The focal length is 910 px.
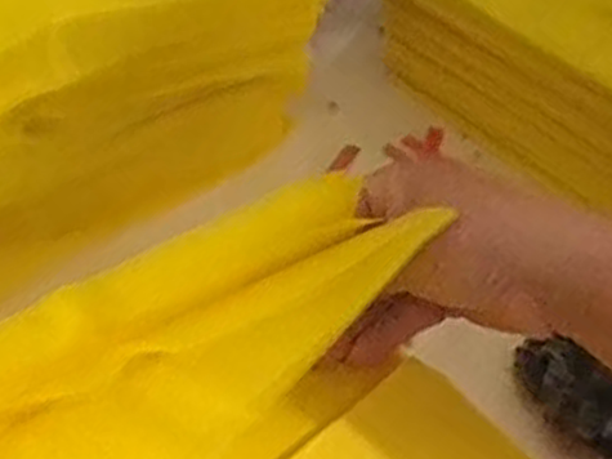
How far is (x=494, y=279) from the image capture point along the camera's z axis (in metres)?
0.347

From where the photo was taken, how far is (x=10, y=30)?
431mm

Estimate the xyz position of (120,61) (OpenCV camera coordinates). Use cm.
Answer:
(-9.6, -8.7, 46.3)

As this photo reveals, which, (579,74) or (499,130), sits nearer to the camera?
(579,74)

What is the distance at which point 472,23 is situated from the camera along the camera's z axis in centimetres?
56.6

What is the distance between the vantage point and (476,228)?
344mm

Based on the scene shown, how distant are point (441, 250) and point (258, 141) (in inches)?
10.23

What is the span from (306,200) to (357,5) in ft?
1.273

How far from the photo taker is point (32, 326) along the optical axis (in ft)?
1.011

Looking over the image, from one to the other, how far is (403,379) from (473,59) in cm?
28.2

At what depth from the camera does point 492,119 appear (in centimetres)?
61.3

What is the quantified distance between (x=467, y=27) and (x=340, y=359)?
0.270 meters

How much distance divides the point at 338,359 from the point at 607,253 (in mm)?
119

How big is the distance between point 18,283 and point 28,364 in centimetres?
22.1

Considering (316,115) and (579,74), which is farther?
(316,115)

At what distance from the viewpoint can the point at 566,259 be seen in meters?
0.333

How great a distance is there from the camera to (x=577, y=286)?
334mm

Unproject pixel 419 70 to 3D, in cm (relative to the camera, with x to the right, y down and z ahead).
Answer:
(7.7, -11.0, 64.0)

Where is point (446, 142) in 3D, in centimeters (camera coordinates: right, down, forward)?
(9.4, -5.9, 63.3)

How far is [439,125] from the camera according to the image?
0.653m
